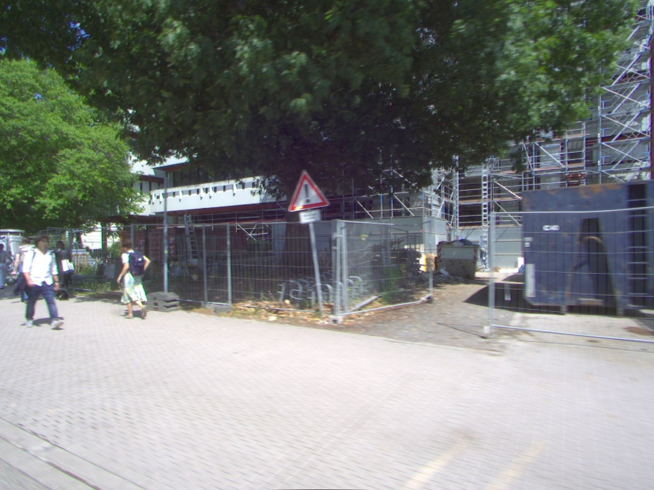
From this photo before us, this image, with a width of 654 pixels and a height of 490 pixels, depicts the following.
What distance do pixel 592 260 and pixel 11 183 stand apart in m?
30.1

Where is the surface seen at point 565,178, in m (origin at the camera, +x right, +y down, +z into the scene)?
(17.67, -4.74, 30.20)

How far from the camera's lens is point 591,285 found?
28.1ft

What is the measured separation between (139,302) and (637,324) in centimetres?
969

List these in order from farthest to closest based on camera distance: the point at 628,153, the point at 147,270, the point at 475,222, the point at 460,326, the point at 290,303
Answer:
the point at 475,222
the point at 628,153
the point at 290,303
the point at 147,270
the point at 460,326

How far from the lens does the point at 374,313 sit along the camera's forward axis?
29.0 ft

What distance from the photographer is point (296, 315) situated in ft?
28.1

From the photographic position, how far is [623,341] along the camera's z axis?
5.83 metres

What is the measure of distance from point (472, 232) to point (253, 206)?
62.6 ft

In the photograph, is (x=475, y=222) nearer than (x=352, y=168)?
No

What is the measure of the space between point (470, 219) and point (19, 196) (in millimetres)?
34734

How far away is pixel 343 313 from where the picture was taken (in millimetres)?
8217

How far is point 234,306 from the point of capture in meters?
9.07

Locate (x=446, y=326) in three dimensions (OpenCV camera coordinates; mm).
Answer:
(2269, 1495, 7612)

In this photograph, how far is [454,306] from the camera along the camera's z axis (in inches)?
393

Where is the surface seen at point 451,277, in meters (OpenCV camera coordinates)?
(5.31, 1.34, 17.22)

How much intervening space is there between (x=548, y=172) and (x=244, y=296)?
92.7 ft

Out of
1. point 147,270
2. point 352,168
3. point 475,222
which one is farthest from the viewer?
point 475,222

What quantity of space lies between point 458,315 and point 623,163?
39.1m

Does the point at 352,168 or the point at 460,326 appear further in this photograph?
the point at 352,168

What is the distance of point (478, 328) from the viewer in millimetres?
7447

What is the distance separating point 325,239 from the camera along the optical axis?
2870cm

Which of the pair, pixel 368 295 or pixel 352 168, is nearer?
pixel 368 295
